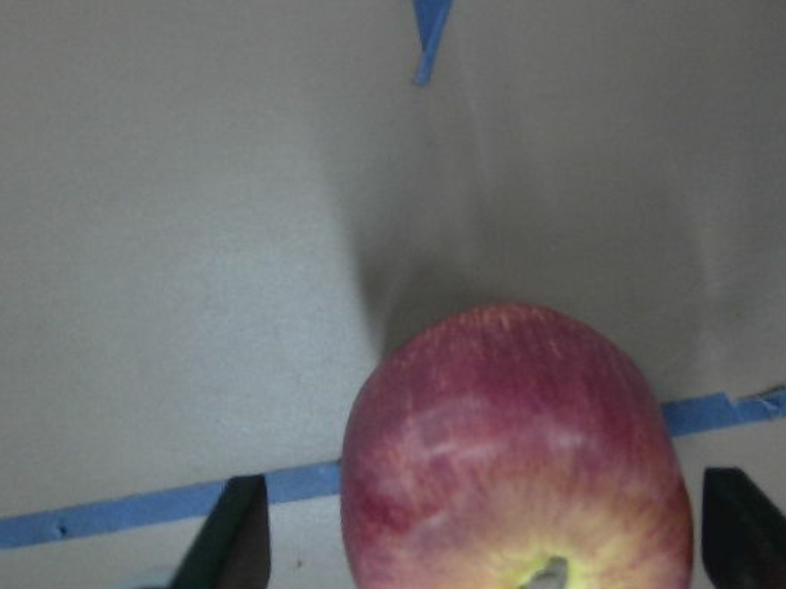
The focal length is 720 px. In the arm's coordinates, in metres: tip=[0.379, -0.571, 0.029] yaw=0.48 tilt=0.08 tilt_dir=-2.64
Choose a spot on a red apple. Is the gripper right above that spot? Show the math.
Red apple: at (511, 472)
Going straight down, the gripper lands at: (480, 488)
Offset right in the picture ≈ 0.006 m
Offset up in the picture ≈ 0.017 m
Picture right, in the arm's axes = (cos(yaw), sin(yaw)) = (cos(0.48), sin(0.48)) = (0.887, 0.462)
Picture up, in the arm's axes = (-sin(yaw), cos(yaw)) = (-0.462, 0.887)
Move = offset right · picture right + offset up · picture up = 0.006 · (0.887, 0.462) + 0.017 · (-0.462, 0.887) = (-0.003, 0.018) m
Goal = tip + move = (0.379, -0.571) + (-0.003, 0.018) = (0.376, -0.553) m
Distance to move = √((-0.003)² + 0.018²) = 0.018 m
Lined up (within 0.02 m)? 0.018 < 0.02, so yes
